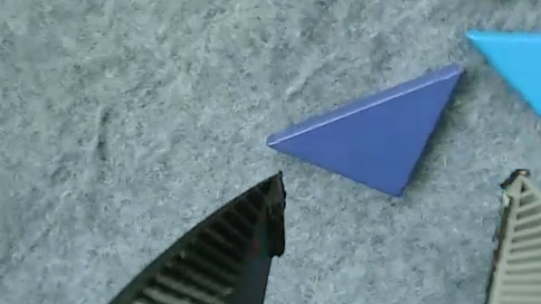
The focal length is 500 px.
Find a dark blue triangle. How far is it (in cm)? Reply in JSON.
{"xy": [371, 140], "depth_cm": 15.9}
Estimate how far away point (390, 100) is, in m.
0.154
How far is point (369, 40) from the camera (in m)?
0.160
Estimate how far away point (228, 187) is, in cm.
18.4
